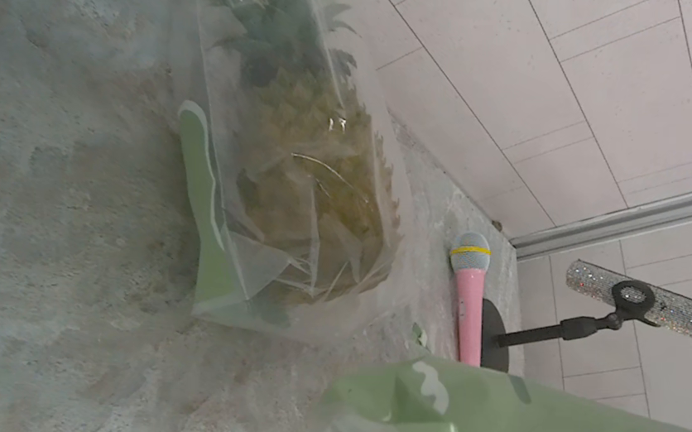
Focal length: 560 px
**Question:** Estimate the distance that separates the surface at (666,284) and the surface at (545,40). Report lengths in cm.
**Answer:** They're about 43.6 centimetres apart.

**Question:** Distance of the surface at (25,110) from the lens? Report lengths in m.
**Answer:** I'd estimate 0.311 metres.

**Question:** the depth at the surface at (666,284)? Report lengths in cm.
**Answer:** Maybe 76.8 centimetres.

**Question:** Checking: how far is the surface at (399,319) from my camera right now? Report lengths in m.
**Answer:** Roughly 0.545 metres.

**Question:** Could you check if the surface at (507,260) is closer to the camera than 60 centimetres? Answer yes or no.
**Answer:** No.

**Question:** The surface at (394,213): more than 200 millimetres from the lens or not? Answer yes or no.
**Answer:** Yes.

